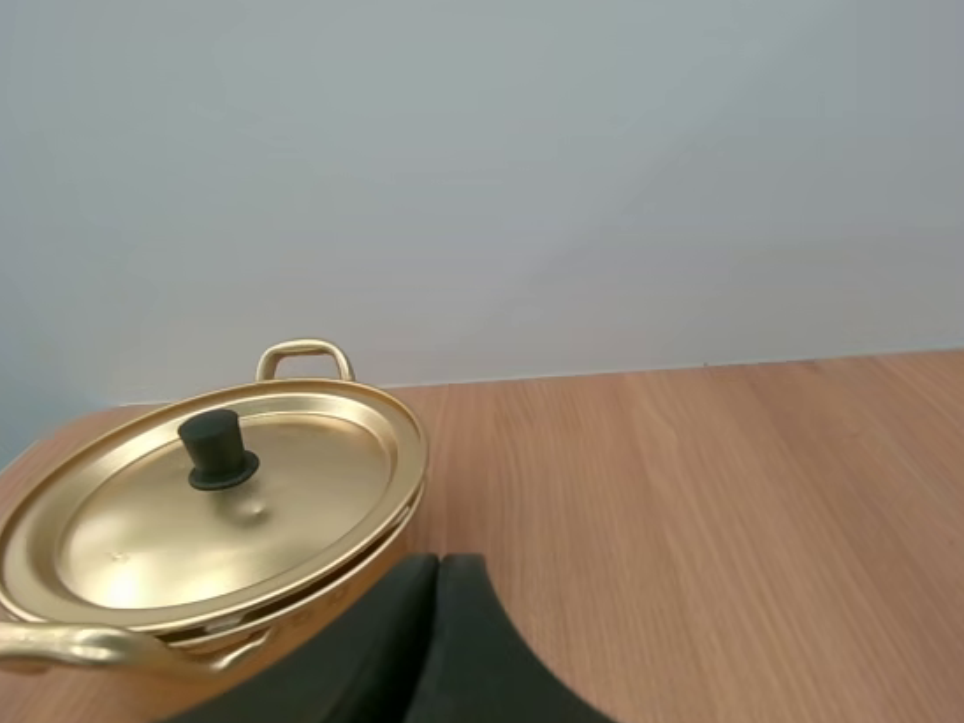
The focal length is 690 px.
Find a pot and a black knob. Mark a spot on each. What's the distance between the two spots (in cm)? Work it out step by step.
Pot: at (155, 537), depth ≈ 25.2 cm
Black knob: at (217, 447), depth ≈ 26.3 cm
Difference in the image plane ≈ 3.8 cm
Depth difference = 26.3 − 25.2 = 1.1 cm
Total distance = √(difference in the image plane² + depth difference²) = √(3.8² + 1.1²) = 4.0 cm
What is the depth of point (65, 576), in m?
0.24
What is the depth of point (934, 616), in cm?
28.4
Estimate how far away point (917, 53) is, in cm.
39.6
